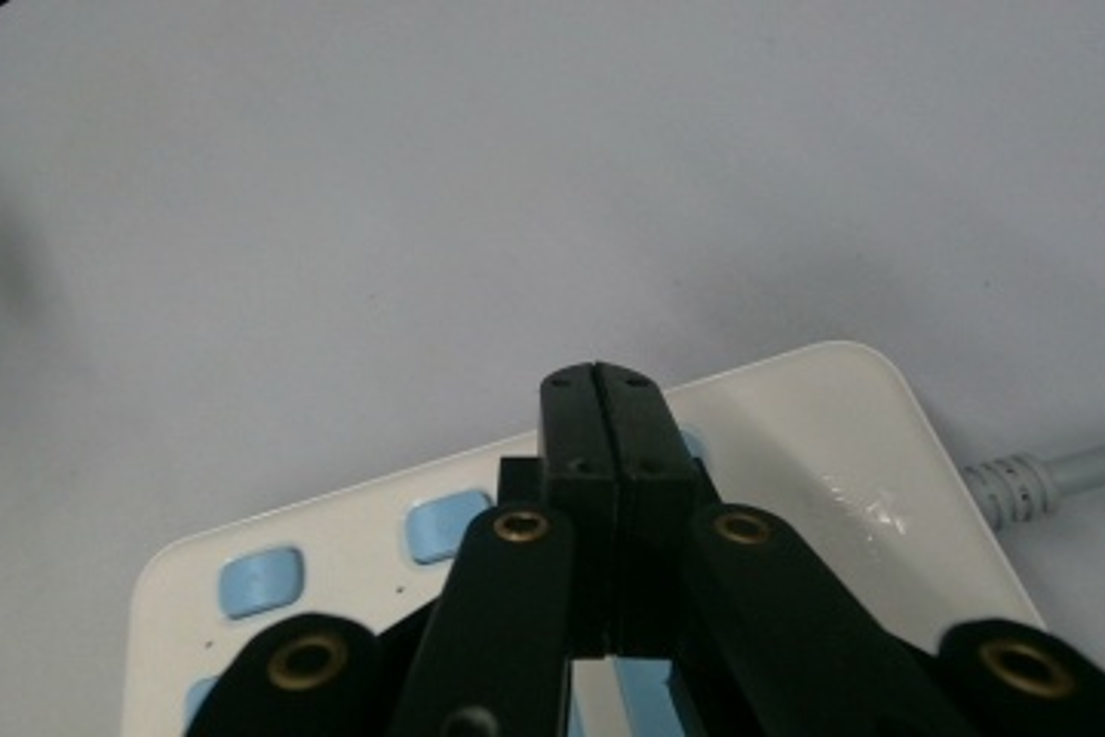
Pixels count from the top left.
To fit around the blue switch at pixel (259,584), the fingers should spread 1.2 cm.
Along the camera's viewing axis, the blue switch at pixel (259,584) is 13.6 cm out.
